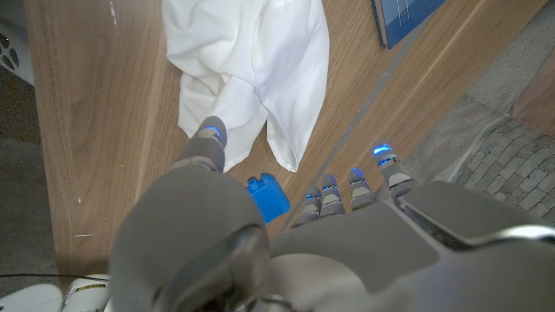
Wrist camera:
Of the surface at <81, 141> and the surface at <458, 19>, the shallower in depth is the surface at <81, 141>.
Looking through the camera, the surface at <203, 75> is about 240 mm away.
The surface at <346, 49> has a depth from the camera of 323 mm.
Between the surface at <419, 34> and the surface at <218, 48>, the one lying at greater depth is the surface at <419, 34>.
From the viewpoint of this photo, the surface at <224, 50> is 211 mm away.
